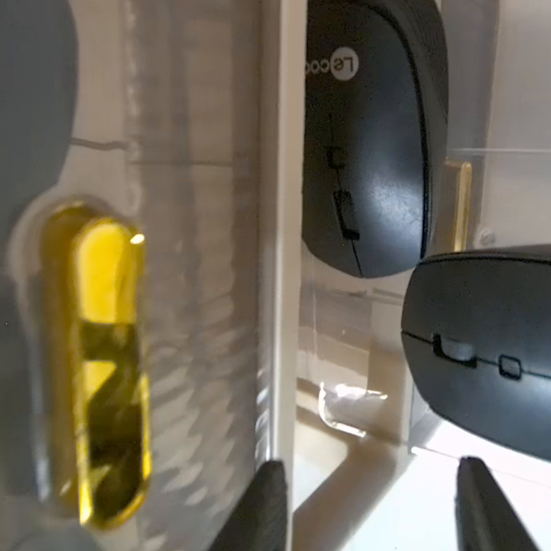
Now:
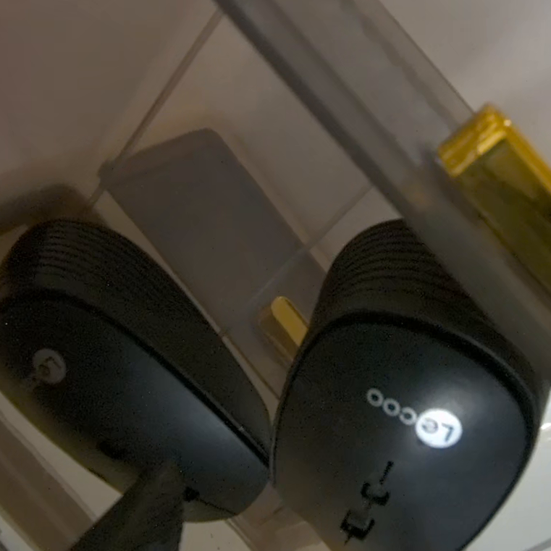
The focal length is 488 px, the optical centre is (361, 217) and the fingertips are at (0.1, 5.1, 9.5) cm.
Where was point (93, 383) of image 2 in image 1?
[363, 101]
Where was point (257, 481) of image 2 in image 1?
[399, 267]
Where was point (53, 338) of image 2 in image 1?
[364, 48]
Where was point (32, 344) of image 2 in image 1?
[346, 39]
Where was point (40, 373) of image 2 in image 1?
[333, 64]
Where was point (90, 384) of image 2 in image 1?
[360, 100]
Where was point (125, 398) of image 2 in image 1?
[372, 133]
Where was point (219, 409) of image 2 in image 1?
[427, 208]
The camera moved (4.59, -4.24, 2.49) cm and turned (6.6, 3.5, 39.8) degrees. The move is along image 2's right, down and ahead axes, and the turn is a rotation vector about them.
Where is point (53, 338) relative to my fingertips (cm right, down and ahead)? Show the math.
In image 1: (364, 48)
Lens distortion: small
With the camera's turn undone = (364, 48) rotated by (-6.6, -3.5, -39.8) degrees = (249, 149)
Parallax in x = 249 − 53 = 196 px
Pixels from centre = 249 − 361 = -112 px
Depth = (focal length × move right − pixels from centre × move ahead) / parallax = (488 × 4.59 − (-112) × 2.49) / 196 = (2239.92 − (-278.88)) / 196 = 2518.8 / 196 = 12.9 cm
Right of the camera ≈ -8.2 cm
Down from the camera ≈ 3.0 cm
From the fingertips = (right, down, depth) − fingertips = (-8.2, 3.0, 12.9) − (0.1, 5.1, 9.5) = (-8.3, -2.1, 3.4) cm
Would the fingertips close on that exact spot? no
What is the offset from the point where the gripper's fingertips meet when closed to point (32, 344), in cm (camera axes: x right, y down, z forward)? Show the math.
In image 1: (346, 39)
Lens distortion: small
With the camera's turn undone = (346, 39) rotated by (-6.6, -3.5, -39.8) degrees = (229, 154)
Parallax in x = 229 − 32 = 197 px
Pixels from centre = 229 − 361 = -132 px
Depth = (focal length × move right − pixels from centre × move ahead) / parallax = (488 × 4.59 − (-132) × 2.49) / 197 = (2239.92 − (-328.68)) / 197 = 2568.6 / 197 = 13.0 cm
Right of the camera ≈ -8.8 cm
Down from the camera ≈ 3.2 cm
From the fingertips = (right, down, depth) − fingertips = (-8.8, 3.2, 13.0) − (0.1, 5.1, 9.5) = (-8.9, -1.9, 3.5) cm
Would the fingertips close on that exact spot? no
